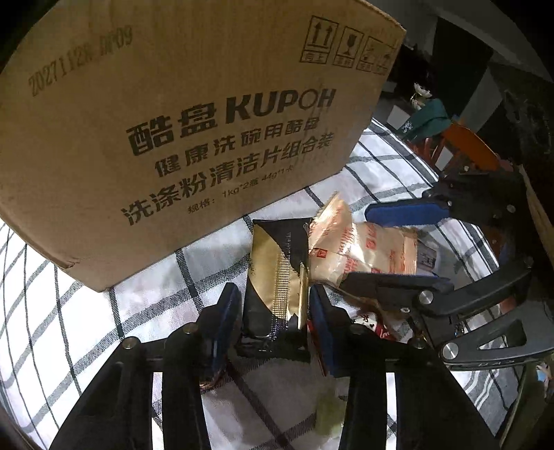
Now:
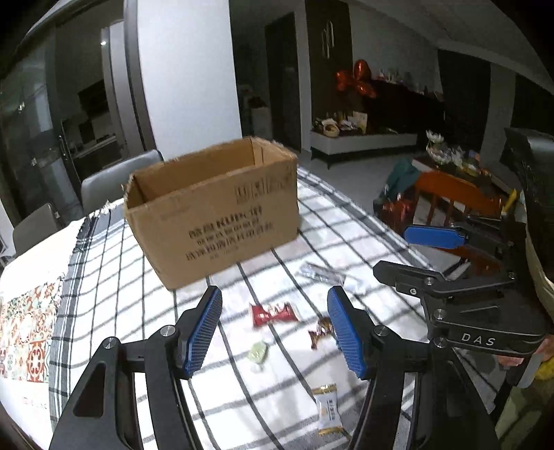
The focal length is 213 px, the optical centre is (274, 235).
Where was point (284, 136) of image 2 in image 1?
hidden
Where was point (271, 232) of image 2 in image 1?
[322, 153]
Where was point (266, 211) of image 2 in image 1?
[337, 106]
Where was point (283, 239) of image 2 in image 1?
[329, 170]
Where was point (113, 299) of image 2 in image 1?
[22, 308]
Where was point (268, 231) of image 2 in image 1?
[320, 149]
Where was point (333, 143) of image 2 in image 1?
hidden
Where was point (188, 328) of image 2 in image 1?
on the gripper
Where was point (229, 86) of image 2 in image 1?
out of view
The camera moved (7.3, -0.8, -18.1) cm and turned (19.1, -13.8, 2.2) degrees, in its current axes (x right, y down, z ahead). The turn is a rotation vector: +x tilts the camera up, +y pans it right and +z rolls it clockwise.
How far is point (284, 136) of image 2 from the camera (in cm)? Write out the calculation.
Match in image 1: hidden, so can't triangulate
Depth ~ 308.2 cm
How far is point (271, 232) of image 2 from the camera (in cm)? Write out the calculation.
Match in image 1: (322, 153)
Lens distortion: too large to triangulate
Depth ~ 32.4 cm
